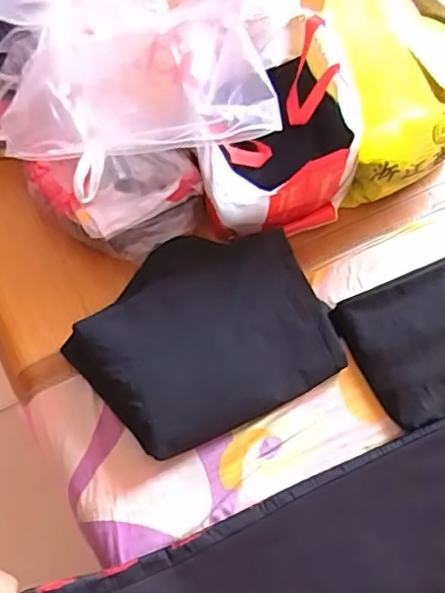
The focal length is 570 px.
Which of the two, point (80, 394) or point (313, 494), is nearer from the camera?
point (313, 494)

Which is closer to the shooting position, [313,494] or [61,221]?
[313,494]

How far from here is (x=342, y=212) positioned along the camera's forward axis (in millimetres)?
1138

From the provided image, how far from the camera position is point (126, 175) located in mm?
997

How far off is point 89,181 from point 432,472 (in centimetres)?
71.3

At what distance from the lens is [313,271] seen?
3.587 feet

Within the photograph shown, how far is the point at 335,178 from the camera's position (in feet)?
3.255

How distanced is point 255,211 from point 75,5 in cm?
42.7

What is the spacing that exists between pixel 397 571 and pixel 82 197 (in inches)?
29.59

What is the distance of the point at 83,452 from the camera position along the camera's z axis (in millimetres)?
955

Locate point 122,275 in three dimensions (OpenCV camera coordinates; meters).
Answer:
(-0.184, -0.036, 1.054)

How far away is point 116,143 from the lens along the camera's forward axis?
95.6 centimetres

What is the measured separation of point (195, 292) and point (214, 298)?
35mm

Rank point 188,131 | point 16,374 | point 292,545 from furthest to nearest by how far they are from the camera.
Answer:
point 16,374, point 188,131, point 292,545

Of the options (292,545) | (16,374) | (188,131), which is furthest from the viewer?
(16,374)

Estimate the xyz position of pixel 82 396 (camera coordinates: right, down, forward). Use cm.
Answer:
(-24.3, 17.5, 96.6)

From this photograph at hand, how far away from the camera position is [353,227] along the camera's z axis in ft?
3.727

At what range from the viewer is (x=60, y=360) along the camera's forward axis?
98.4cm

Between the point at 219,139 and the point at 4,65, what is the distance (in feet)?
1.548

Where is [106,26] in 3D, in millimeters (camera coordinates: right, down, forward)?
(-190, -433, 1001)

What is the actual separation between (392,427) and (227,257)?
401 mm

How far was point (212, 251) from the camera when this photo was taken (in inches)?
39.93

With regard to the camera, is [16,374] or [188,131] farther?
[16,374]
